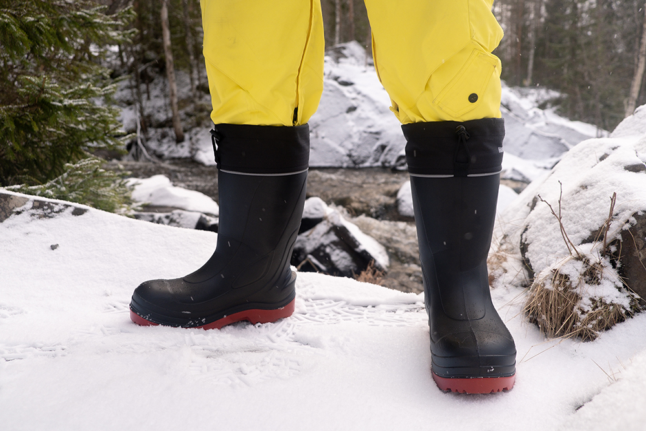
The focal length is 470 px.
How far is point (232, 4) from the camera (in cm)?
86.0
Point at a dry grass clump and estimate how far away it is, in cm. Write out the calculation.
Position in the image: (580, 289)
Opposite edges: (563, 336), (615, 193)
Size in the image = sqrt((615 - 563)^2 + (336 - 193)^2) = 152 px
Actual size: about 30.5 cm
Distance = focal length * actual size / size in the image = 470 * 30.5 / 152 = 94.3 cm
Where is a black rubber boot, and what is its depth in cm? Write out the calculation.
Position in the image: (460, 250)
Opposite edges: (449, 122), (472, 391)
Size in the image = sqrt((472 - 449)^2 + (391 - 122)^2) = 270 px
Actual size: about 46.9 cm
Distance = focal length * actual size / size in the image = 470 * 46.9 / 270 = 81.6 cm
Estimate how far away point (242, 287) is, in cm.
97.1
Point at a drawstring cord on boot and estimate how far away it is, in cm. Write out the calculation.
Position in the image: (461, 154)
Opposite edges: (460, 176), (462, 125)
Size in the image = sqrt((462 - 460)^2 + (176 - 125)^2) = 51 px
Actual size: about 8.5 cm
Distance = focal length * actual size / size in the image = 470 * 8.5 / 51 = 78.3 cm
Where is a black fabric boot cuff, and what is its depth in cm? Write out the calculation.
Position in the image: (455, 148)
Opposite edges: (406, 150), (501, 145)
Size in the image = sqrt((501 - 406)^2 + (150 - 145)^2) = 95 px
Actual size: about 16.3 cm
Distance = focal length * actual size / size in the image = 470 * 16.3 / 95 = 80.6 cm
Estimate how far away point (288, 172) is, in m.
0.950
